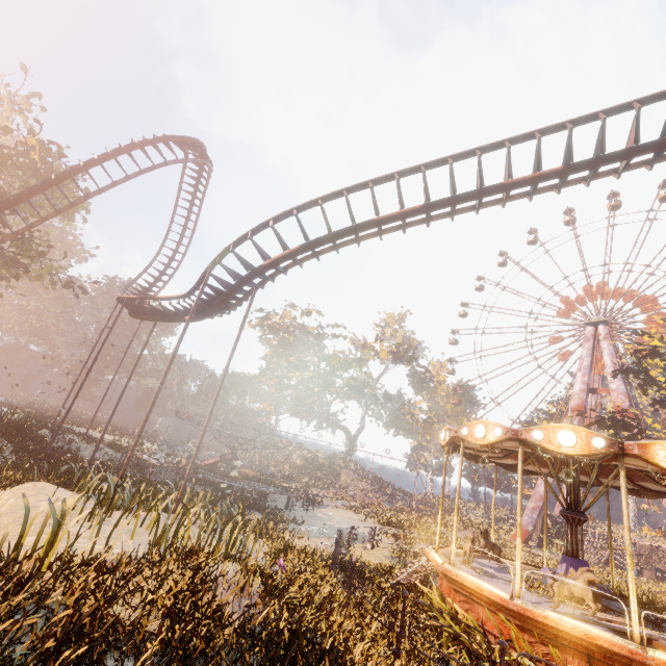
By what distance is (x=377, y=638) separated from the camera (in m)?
7.40

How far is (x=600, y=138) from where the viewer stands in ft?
34.0

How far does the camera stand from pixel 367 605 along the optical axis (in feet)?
29.2

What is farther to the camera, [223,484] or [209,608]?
[223,484]

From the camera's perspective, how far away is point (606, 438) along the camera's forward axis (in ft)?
23.9

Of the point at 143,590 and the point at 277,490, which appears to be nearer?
the point at 143,590

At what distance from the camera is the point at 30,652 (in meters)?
3.32

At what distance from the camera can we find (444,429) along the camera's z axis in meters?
11.0

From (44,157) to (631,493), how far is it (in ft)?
122

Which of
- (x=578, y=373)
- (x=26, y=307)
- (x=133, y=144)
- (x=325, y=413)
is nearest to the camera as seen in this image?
(x=133, y=144)

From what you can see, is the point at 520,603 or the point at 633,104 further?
the point at 633,104

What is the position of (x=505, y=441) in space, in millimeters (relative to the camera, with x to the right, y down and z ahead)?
(4428, 2796, 8562)

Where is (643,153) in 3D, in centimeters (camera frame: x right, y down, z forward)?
(955, -552, 1023)

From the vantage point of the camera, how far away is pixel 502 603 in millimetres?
7117

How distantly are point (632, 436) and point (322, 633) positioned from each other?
27879 mm

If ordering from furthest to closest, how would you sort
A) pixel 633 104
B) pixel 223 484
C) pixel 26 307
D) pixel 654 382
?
1. pixel 26 307
2. pixel 654 382
3. pixel 223 484
4. pixel 633 104

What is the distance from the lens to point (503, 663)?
223 inches

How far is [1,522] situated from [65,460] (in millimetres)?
14583

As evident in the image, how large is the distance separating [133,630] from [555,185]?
15.9m

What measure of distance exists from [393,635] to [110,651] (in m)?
6.44

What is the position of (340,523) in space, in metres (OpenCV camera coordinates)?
(0.48, 11.82, 20.61)

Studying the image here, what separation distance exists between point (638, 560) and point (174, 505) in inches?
1659

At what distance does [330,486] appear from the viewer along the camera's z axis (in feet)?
158
